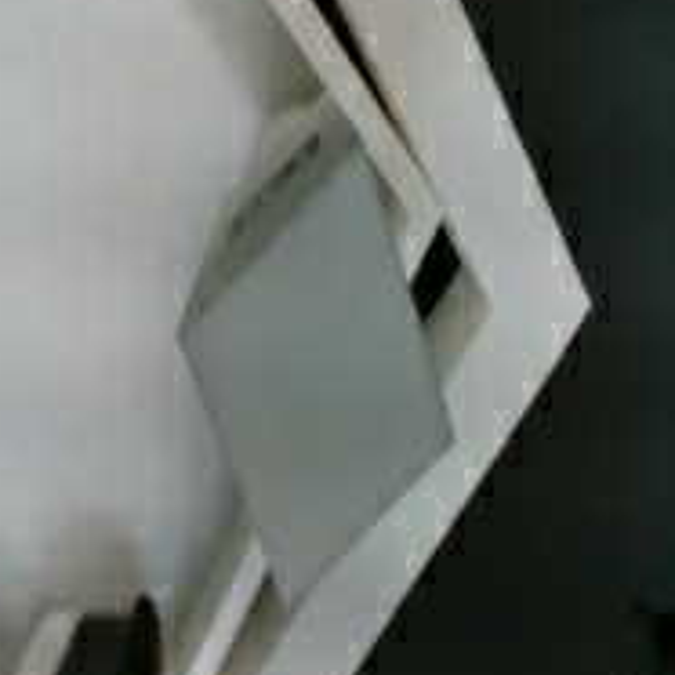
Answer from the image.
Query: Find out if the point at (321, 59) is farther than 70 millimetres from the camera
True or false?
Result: True.
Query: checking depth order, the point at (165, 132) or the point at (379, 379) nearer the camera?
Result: point at (379, 379)
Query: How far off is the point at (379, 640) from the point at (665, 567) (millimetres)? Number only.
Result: 103
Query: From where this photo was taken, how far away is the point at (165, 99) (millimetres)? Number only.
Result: 158
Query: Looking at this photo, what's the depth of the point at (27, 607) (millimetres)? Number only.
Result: 179
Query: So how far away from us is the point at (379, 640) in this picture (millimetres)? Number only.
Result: 194
